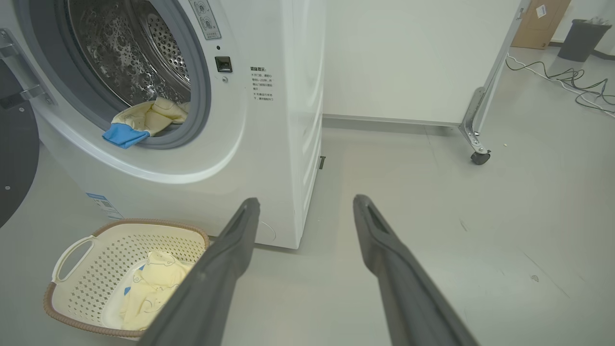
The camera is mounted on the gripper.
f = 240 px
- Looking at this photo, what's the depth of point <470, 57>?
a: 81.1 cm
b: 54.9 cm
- a
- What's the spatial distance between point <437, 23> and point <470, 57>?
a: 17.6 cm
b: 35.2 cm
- a
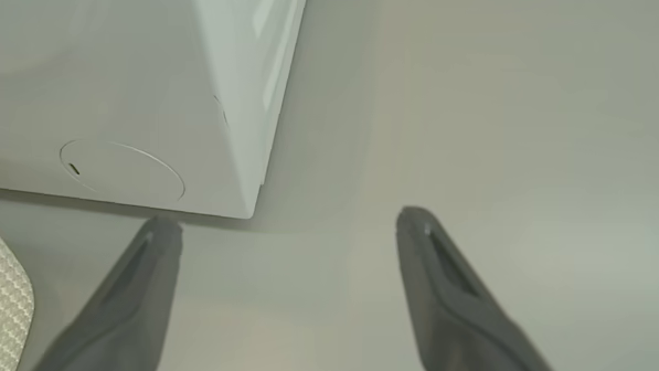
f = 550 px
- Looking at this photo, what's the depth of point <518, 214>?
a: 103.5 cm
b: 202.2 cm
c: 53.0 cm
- c
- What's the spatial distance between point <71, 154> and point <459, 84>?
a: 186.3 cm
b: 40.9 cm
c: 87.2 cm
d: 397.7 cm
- b
